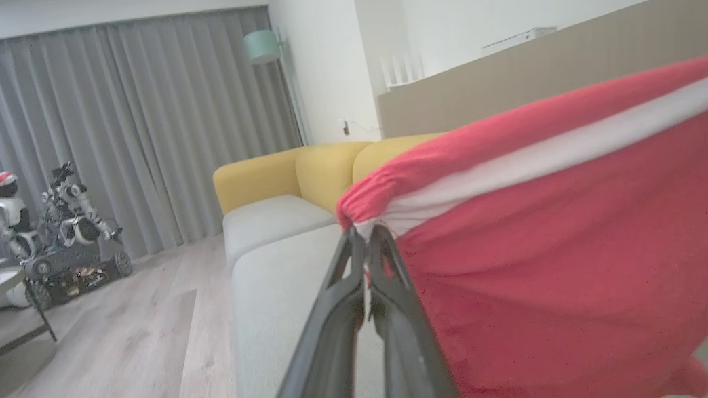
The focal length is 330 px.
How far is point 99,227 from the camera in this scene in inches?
104.56

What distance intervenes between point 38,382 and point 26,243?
1.698 metres

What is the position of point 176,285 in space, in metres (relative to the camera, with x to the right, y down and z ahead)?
(-1.191, 0.580, 2.231)

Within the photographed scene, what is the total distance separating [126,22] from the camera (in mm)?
2928

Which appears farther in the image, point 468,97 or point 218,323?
point 218,323

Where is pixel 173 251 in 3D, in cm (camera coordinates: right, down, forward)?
(-168.0, 49.6, 311.3)

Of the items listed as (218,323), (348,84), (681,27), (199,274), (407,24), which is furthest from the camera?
(199,274)

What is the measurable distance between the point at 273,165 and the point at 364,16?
53.38 inches

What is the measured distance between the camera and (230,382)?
45.38 inches

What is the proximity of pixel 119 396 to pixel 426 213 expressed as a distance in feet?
5.160

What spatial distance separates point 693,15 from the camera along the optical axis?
21.51 inches

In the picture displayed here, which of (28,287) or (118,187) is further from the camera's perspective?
(118,187)

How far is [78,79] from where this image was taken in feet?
9.369

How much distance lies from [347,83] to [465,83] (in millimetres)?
1032

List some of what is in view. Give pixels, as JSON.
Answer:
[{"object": "garment", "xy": [574, 254]}]

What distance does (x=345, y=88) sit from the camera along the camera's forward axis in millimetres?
2087

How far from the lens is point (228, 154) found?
3369mm

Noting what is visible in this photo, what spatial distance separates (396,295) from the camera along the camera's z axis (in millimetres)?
76
